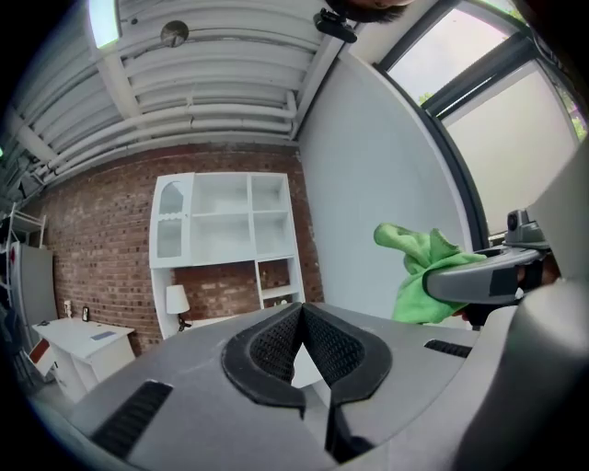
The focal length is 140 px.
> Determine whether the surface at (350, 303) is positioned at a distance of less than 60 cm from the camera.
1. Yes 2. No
2
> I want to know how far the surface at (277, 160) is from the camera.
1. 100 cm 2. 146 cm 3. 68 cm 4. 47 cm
2
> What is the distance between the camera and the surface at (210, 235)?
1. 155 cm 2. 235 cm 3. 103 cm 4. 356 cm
3
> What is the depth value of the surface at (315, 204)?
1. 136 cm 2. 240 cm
1
